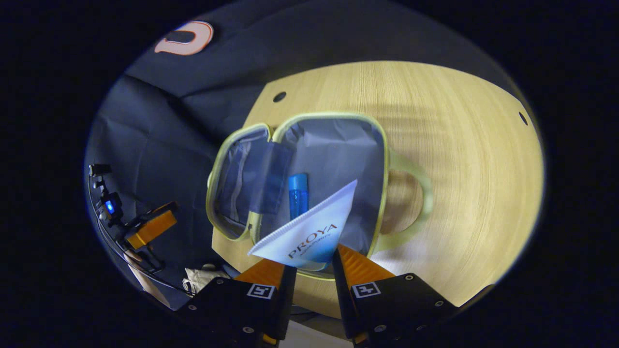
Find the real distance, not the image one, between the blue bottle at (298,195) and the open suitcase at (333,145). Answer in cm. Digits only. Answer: 13.8
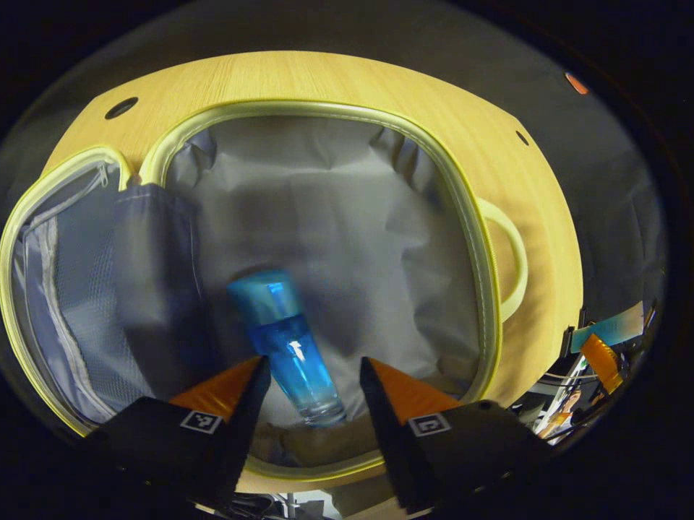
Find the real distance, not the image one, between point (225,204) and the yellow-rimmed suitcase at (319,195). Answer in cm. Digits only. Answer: 7.8
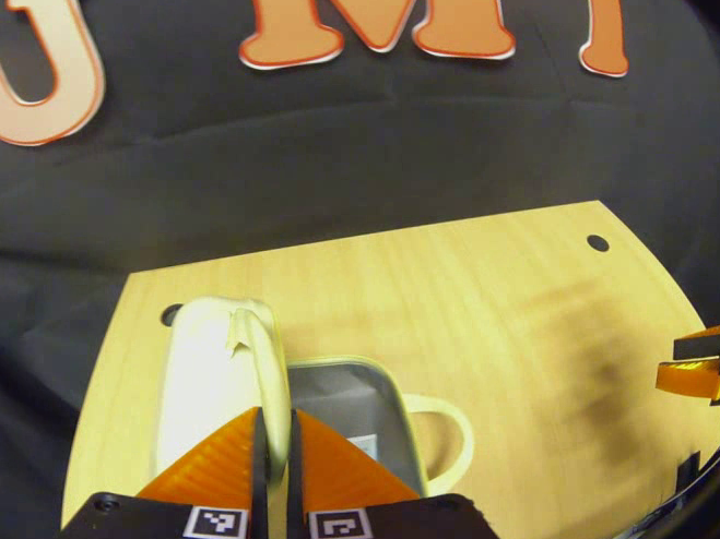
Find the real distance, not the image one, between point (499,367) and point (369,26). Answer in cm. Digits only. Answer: 59.2
